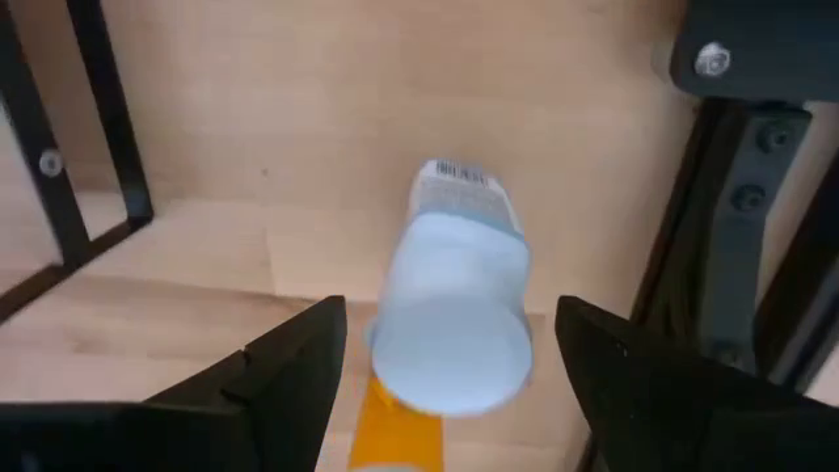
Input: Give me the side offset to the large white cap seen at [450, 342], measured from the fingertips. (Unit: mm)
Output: Best guess: 3 mm left.
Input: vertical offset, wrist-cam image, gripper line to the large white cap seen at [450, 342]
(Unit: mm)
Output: It's 3 mm down.
